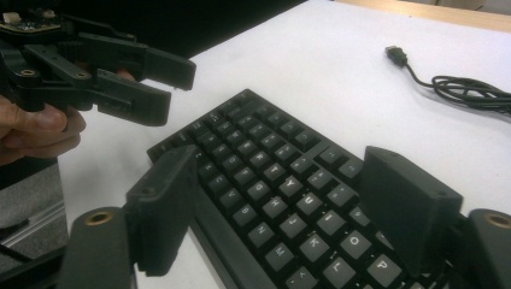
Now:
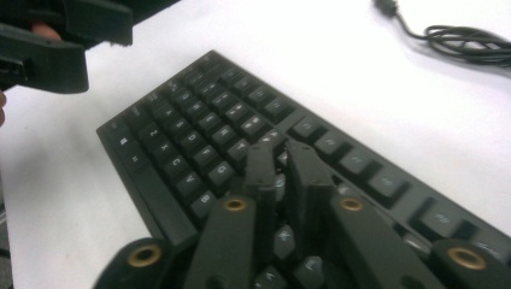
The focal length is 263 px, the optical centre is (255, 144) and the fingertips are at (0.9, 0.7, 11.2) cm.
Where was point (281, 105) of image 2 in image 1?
[308, 136]
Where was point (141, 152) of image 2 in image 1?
[188, 170]
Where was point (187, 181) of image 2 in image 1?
[229, 195]
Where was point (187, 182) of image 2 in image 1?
[229, 196]
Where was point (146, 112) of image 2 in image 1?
[191, 138]
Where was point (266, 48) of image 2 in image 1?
[293, 89]
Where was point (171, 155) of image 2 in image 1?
[214, 174]
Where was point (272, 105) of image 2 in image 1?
[301, 136]
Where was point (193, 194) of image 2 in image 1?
[234, 206]
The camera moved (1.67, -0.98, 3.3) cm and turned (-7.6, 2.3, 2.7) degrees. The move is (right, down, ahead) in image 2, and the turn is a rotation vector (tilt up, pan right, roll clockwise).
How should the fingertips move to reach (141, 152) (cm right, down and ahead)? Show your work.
Match in image 1: (188, 170)
Lens distortion: small
With the camera's turn undone = (188, 170) rotated by (7.6, -2.3, -2.7) degrees = (177, 139)
Parallax in x = 177 - 141 = 36 px
Pixels from centre = 177 - 255 = -78 px
Depth = (focal length * move right - pixels from centre * move ahead) / parallax = (263 * 1.67 - (-78) * 3.3) / 36 = (439.21 - (-257.4)) / 36 = 696.61 / 36 = 19.4 cm
Right of the camera = (x - centre x) * depth / focal length = (141 - 255) * 19.4 / 263 = -8.4 cm
Down from the camera = (y - centre y) * depth / focal length = (152 - 144) * 19.4 / 263 = 0.6 cm
Offset = (right, down, depth) - fingertips = (-8.4, 0.6, 19.4) - (0.9, 0.7, 11.2) = (-9.3, -0.1, 8.2) cm
Is that point where the fingertips would close? no
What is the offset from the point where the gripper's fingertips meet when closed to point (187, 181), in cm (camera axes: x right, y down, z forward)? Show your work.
Match in image 1: (229, 195)
Lens distortion: small
With the camera's turn undone = (229, 195) rotated by (7.6, -2.3, -2.7) degrees = (220, 161)
Parallax in x = 220 - 187 = 33 px
Pixels from centre = 220 - 255 = -35 px
Depth = (focal length * move right - pixels from centre * move ahead) / parallax = (263 * 1.67 - (-35) * 3.3) / 33 = (439.21 - (-115.5)) / 33 = 554.71 / 33 = 16.8 cm
Right of the camera = (x - centre x) * depth / focal length = (187 - 255) * 16.8 / 263 = -4.3 cm
Down from the camera = (y - centre y) * depth / focal length = (181 - 144) * 16.8 / 263 = 2.4 cm
Offset = (right, down, depth) - fingertips = (-4.3, 2.4, 16.8) - (0.9, 0.7, 11.2) = (-5.2, 1.7, 5.6) cm
Is that point where the fingertips would close? no
